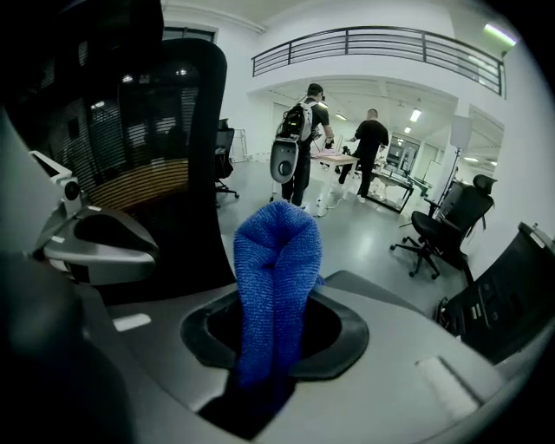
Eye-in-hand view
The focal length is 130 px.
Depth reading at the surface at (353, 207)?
Around 2.05 meters.
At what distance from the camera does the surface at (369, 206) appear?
Close to 2.12 meters.
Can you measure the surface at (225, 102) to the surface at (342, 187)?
4.23 meters or so.
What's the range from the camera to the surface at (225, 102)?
Looks like 3.14 meters.
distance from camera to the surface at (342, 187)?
I'd estimate 2.83 meters.
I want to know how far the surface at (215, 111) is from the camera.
I'd estimate 0.14 meters.
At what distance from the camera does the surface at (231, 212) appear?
1.68 meters from the camera.
